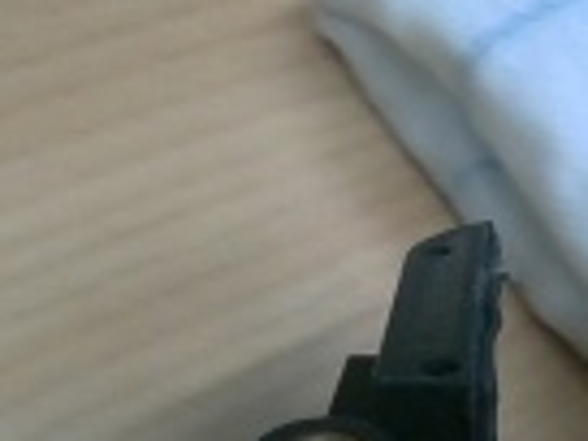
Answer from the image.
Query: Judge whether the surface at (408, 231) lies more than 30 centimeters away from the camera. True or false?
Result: false
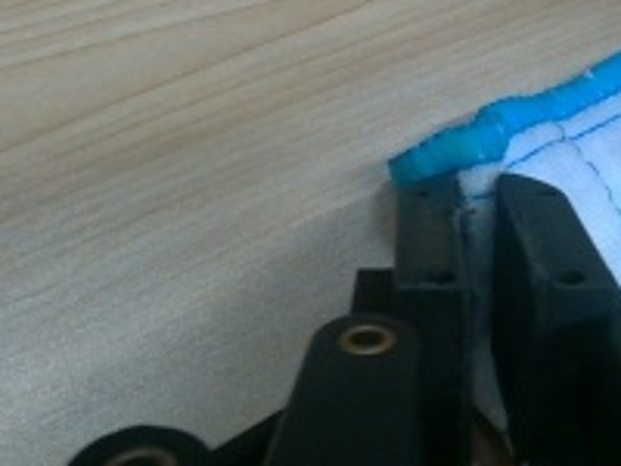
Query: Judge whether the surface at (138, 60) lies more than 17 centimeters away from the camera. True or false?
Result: false
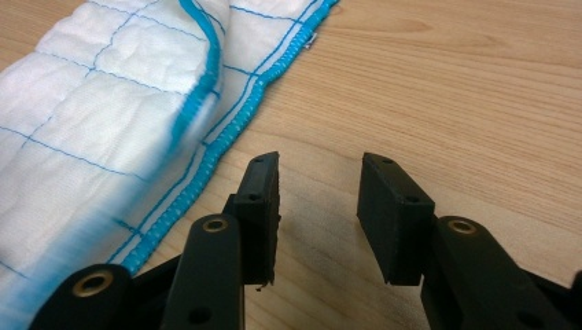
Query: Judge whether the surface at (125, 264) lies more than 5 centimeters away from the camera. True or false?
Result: true
